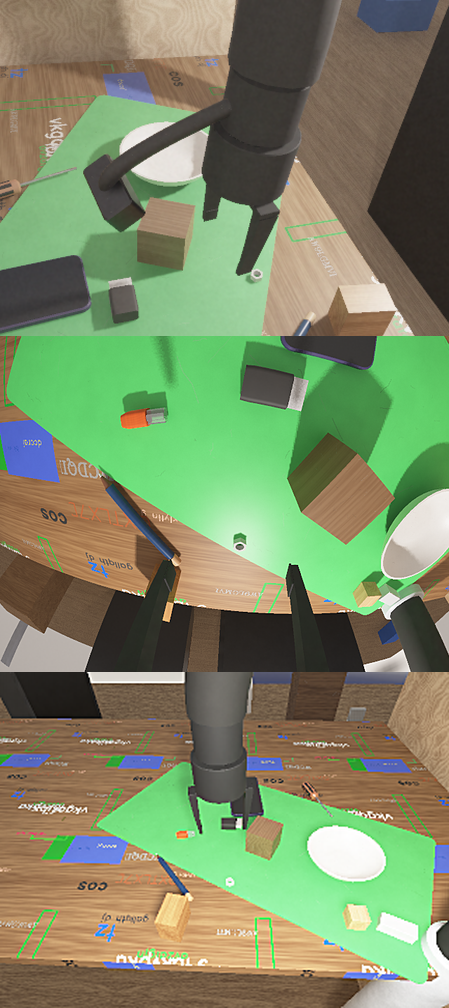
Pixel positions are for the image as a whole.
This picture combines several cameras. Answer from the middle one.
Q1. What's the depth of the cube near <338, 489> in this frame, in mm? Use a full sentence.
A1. In camera coordinates, the cube near <338, 489> has a depth of 129 millimetres.

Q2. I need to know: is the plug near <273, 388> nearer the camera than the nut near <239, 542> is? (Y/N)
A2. Y

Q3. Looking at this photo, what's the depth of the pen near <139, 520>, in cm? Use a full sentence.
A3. From the lens, the pen near <139, 520> is about 21.2 centimetres away.

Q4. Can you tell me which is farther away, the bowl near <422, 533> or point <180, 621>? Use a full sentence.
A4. Out of the bowl near <422, 533> and point <180, 621>, the one further from the camera is point <180, 621>.

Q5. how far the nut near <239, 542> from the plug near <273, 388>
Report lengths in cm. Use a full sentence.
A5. A straight line from the nut near <239, 542> to the plug near <273, 388> would be 14.7 centimetres long.

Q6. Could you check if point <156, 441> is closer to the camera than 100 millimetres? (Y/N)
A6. N

